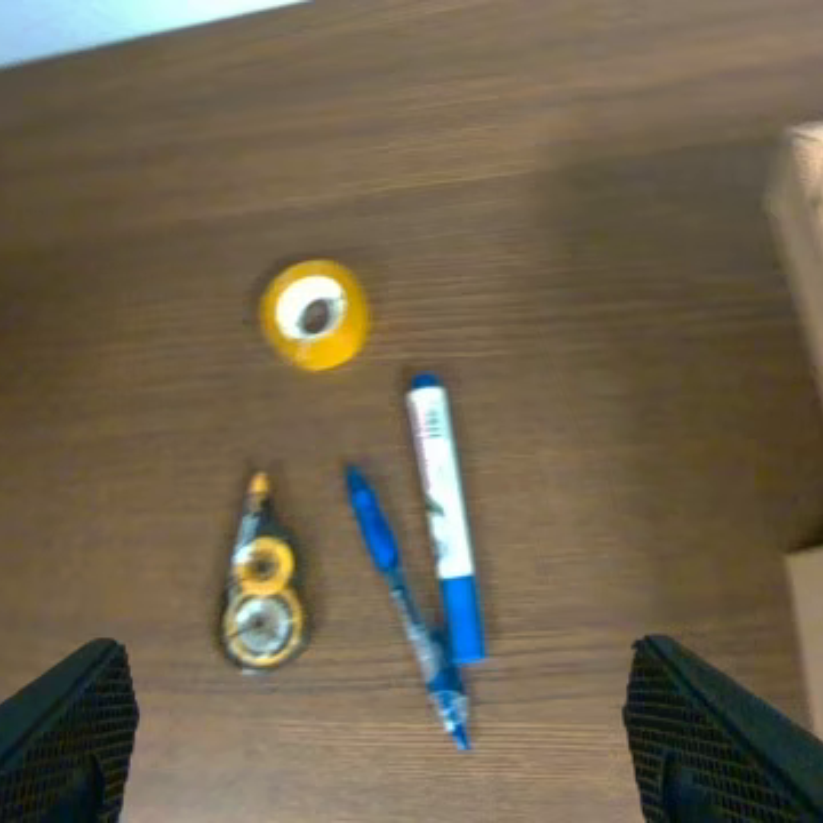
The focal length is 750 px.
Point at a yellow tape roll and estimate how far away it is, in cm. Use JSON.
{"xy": [314, 305], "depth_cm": 41.2}
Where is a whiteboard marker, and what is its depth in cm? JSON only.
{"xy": [430, 426], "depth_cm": 36.5}
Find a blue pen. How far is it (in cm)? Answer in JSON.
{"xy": [442, 675], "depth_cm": 34.2}
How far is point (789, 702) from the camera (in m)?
0.31
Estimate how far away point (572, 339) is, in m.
0.38
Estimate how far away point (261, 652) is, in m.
0.36
